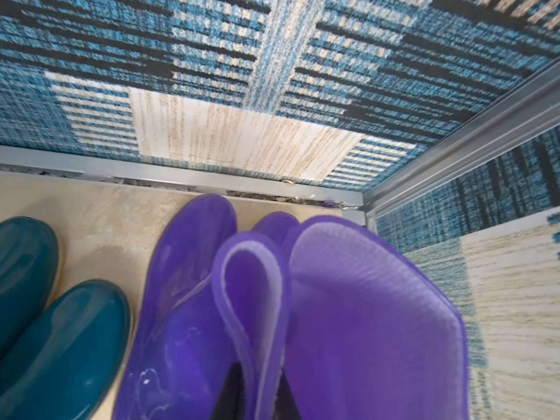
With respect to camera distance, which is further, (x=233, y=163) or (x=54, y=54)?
(x=233, y=163)

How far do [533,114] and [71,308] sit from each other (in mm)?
448

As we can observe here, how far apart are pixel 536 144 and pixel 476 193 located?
2.58 inches

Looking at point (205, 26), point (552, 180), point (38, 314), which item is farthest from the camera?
point (552, 180)

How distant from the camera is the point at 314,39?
236 millimetres

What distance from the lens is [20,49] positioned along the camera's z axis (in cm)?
21.9

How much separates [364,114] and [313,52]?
0.311 feet

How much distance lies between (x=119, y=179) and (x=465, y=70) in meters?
0.381

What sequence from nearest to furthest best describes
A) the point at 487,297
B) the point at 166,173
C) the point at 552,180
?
the point at 552,180
the point at 487,297
the point at 166,173

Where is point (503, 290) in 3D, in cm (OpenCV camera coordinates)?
(21.8, 7.5, 30.2)

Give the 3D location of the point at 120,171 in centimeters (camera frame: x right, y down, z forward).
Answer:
(-20.4, -4.5, 34.8)

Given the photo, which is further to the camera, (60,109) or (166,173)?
(166,173)

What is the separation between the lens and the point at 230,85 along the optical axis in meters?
0.269

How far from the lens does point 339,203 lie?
446 mm

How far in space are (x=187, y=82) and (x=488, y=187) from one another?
0.326 meters

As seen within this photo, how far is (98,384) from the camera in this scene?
23.5 centimetres

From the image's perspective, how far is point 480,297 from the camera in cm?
32.2

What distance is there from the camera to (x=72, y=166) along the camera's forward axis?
0.330m

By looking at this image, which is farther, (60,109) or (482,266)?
(482,266)

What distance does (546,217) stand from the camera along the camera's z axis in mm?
275

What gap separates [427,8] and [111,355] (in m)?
0.368

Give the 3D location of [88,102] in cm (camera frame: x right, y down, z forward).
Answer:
(-19.3, -10.0, 27.4)

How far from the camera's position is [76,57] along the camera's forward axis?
0.230 m
